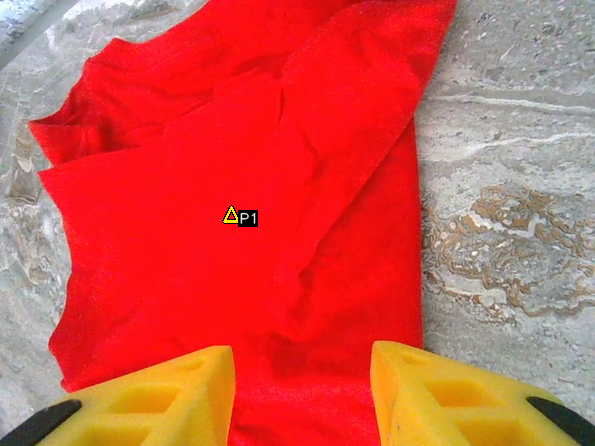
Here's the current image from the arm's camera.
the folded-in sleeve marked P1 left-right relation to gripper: left
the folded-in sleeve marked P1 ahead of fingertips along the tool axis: 99 millimeters
